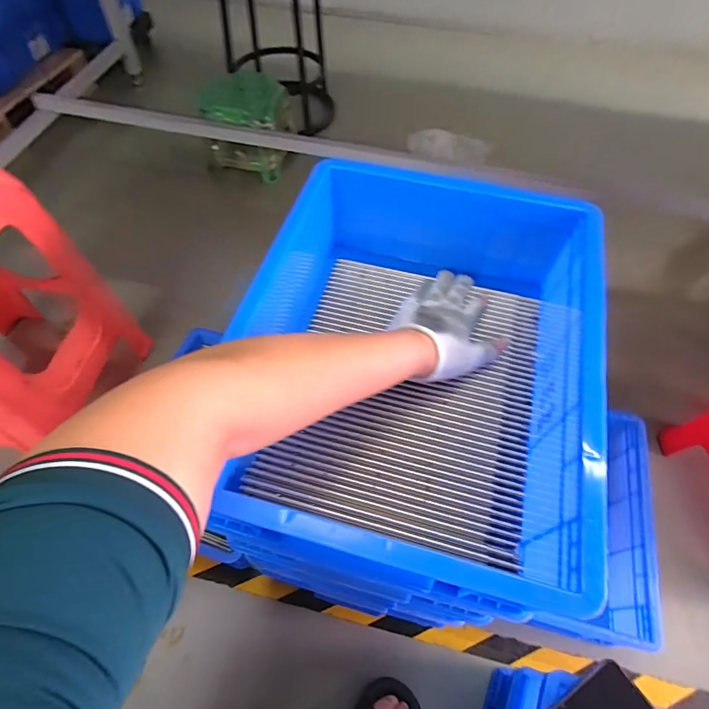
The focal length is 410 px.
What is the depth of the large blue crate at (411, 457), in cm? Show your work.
Edges: (405, 171), (405, 617)
Real size ~ 44.0 cm
Apparent size = 617 - 171 = 446 px
Depth = focal length * real size / apparent size = 410 * 44.0 / 446 = 40.4 cm
